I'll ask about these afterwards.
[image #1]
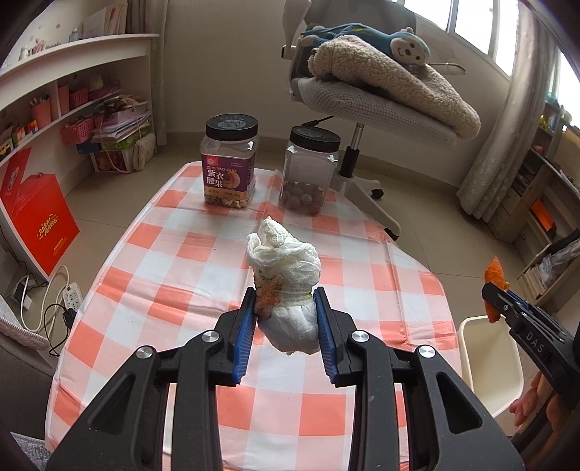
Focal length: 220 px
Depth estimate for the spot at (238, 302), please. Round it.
29 centimeters
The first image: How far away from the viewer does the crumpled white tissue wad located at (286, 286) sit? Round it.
11 centimeters
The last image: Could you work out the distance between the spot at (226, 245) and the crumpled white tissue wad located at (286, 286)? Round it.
28 centimeters
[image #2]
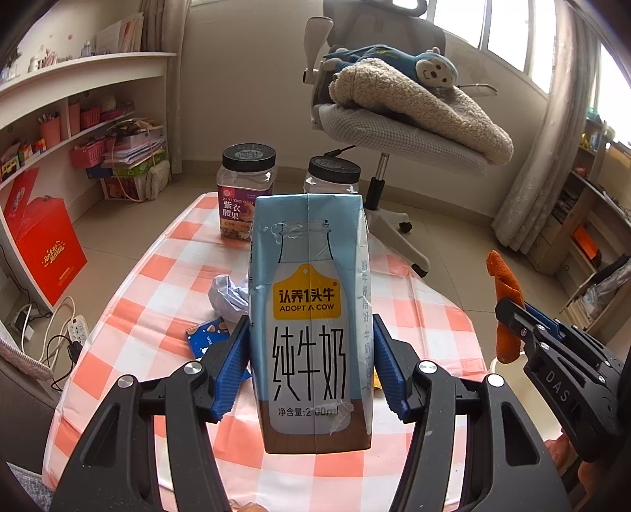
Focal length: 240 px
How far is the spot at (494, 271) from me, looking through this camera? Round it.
15 centimeters
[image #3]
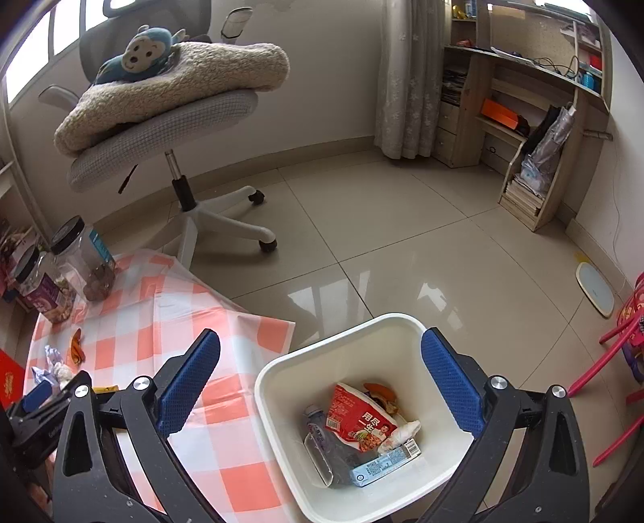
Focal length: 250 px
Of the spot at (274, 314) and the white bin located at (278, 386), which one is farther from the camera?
the spot at (274, 314)
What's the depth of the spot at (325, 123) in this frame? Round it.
117 centimeters
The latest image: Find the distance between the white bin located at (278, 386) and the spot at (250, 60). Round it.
58 centimeters
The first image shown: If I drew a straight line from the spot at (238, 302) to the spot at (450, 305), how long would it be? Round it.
79 centimeters
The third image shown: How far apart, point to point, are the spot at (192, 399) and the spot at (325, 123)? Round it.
135 centimeters
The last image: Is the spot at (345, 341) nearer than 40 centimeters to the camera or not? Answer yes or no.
yes
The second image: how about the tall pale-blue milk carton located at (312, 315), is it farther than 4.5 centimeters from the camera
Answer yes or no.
yes
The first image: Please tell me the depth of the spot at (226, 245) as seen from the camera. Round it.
36 centimeters
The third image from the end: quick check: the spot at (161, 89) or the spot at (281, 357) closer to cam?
the spot at (281, 357)
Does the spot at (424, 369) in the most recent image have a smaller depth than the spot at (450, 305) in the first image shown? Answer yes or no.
yes
